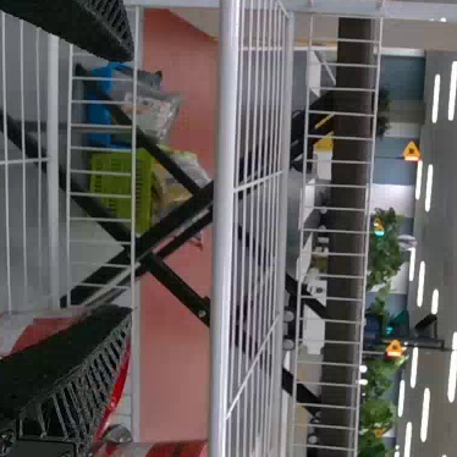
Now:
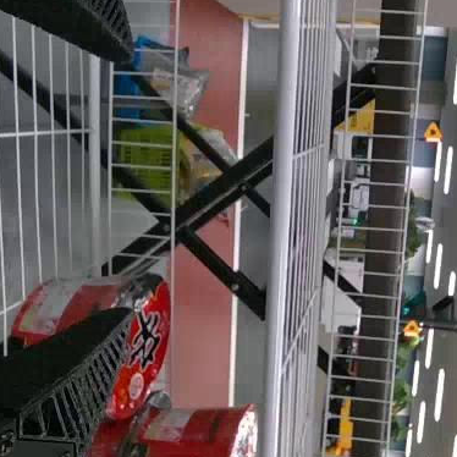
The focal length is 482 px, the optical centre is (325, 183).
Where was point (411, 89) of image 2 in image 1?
[368, 115]
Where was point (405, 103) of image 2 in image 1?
[363, 129]
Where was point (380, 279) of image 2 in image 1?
[342, 304]
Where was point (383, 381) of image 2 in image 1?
[348, 408]
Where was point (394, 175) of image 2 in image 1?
[354, 200]
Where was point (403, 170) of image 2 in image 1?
[364, 195]
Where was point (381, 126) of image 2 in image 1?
[340, 152]
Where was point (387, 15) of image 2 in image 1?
[344, 43]
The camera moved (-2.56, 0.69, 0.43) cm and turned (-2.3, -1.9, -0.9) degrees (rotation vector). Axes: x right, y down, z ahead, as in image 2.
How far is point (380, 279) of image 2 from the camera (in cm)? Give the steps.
In image 1: (342, 304)
Lens distortion: small
Without the rotation = (342, 304) rotated by (2.3, 1.9, 0.9) degrees = (356, 284)
Disparity in x = 356 - 380 = -24 px
Pixels from centre = 356 - 325 = 31 px
Depth = (focal length * move right - pixels from centre * move ahead) / disparity = (482 * (-2.56) - 31 * 0.43) / (-24) = (-1233.92 - 13.33) / (-24) = -1247.25 / (-24) = 52.0 cm
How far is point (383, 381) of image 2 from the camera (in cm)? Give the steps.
In image 1: (348, 408)
Lens distortion: small
Without the rotation = (348, 408) rotated by (2.3, 1.9, 0.9) degrees = (360, 386)
Disparity in x = 360 - 383 = -23 px
Pixels from centre = 360 - 325 = 35 px
Depth = (focal length * move right - pixels from centre * move ahead) / disparity = (482 * (-2.56) - 35 * 0.43) / (-23) = (-1233.92 - 15.05) / (-23) = -1248.97 / (-23) = 54.3 cm
